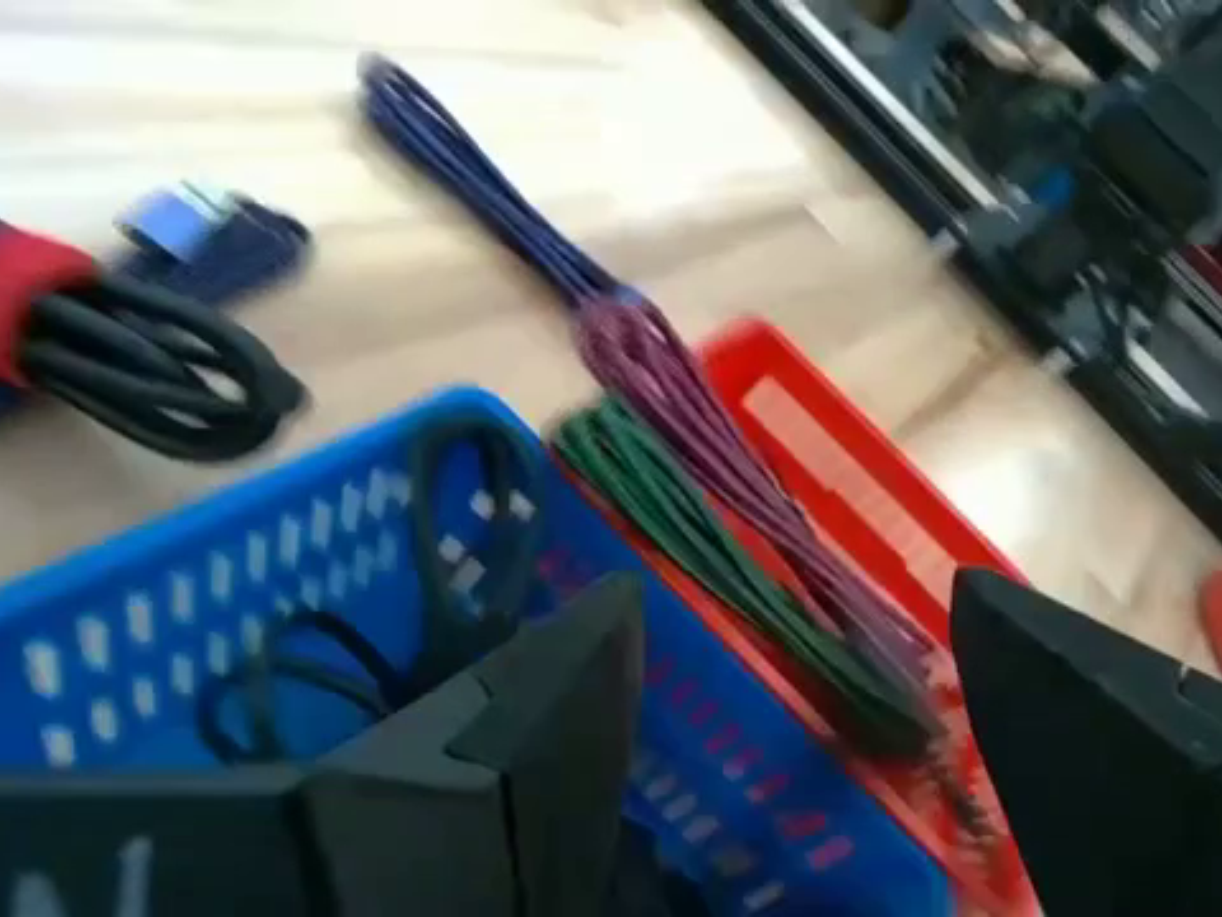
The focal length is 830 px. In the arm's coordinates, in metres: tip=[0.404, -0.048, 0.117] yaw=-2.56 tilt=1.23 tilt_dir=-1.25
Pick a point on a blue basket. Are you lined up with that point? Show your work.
Blue basket: at (240, 612)
Going straight down, the gripper lands at: (454, 879)
Offset right in the picture ≈ -0.062 m
Offset up in the picture ≈ 0.030 m
Picture right, in the arm's axes = (cos(yaw), sin(yaw)) = (cos(-2.56), sin(-2.56)) = (-0.836, -0.549)
Picture up, in the arm's axes = (-sin(yaw), cos(yaw)) = (0.549, -0.836)
Move = offset right × picture right + offset up × picture up = -0.062 × (-0.836, -0.549) + 0.030 × (0.549, -0.836) = (0.068, 0.009) m
Goal = tip + move = (0.404, -0.048) + (0.068, 0.009) = (0.472, -0.039) m
Length of the move = √(0.068² + 0.009²) = 0.069 m
Lined up (within 0.02 m)? 0.069 ≥ 0.02, so no
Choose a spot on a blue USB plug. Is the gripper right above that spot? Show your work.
Blue USB plug: at (199, 230)
Going straight down, the gripper lands at: (454, 879)
Offset right in the picture ≈ -0.115 m
Offset up in the picture ≈ 0.140 m
Picture right, in the arm's axes = (cos(yaw), sin(yaw)) = (cos(-2.56), sin(-2.56)) = (-0.836, -0.549)
Picture up, in the arm's axes = (-sin(yaw), cos(yaw)) = (0.549, -0.836)
Move = offset right × picture right + offset up × picture up = -0.115 × (-0.836, -0.549) + 0.140 × (0.549, -0.836) = (0.173, -0.054) m
Goal = tip + move = (0.404, -0.048) + (0.173, -0.054) = (0.577, -0.102) m
Length of the move = √(0.173² + (-0.054)²) = 0.181 m
Lined up (within 0.02 m)? 0.181 ≥ 0.02, so no
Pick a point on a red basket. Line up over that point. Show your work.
Red basket: at (828, 436)
Going straight down, the gripper lands at: (454, 879)
Offset right in the picture ≈ 0.074 m
Offset up in the picture ≈ 0.138 m
Picture right, in the arm's axes = (cos(yaw), sin(yaw)) = (cos(-2.56), sin(-2.56)) = (-0.836, -0.549)
Picture up, in the arm's axes = (-sin(yaw), cos(yaw)) = (0.549, -0.836)
Move = offset right × picture right + offset up × picture up = 0.074 × (-0.836, -0.549) + 0.138 × (0.549, -0.836) = (0.014, -0.156) m
Goal = tip + move = (0.404, -0.048) + (0.014, -0.156) = (0.418, -0.204) m
Length of the move = √(0.014² + (-0.156)²) = 0.157 m
Lined up before the move (within 0.02 m)? 0.157 ≥ 0.02, so no
